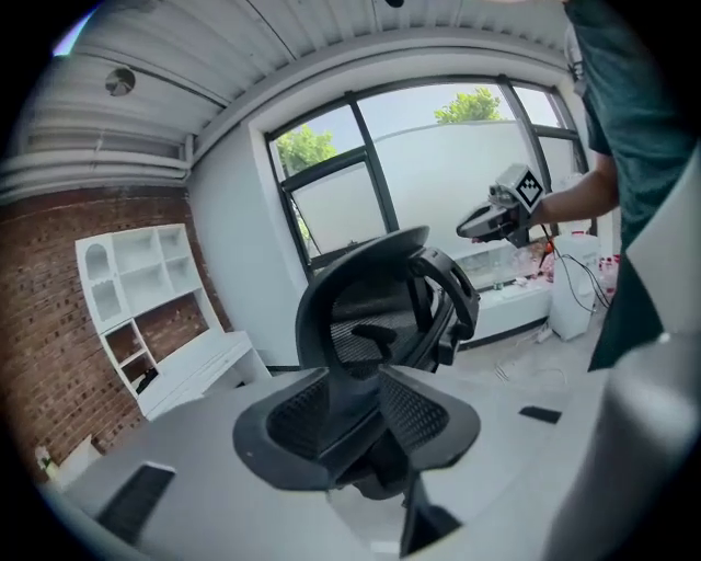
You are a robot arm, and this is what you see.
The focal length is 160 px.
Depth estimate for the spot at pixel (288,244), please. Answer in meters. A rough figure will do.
1.44 meters
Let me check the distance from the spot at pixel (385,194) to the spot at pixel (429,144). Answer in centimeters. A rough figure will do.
64 centimeters
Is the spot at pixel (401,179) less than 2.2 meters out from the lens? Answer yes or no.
yes
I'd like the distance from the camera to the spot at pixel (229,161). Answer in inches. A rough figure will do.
46 inches
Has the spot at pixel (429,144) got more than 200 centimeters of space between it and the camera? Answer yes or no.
no
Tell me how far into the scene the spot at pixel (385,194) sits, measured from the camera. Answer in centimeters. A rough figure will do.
129 centimeters
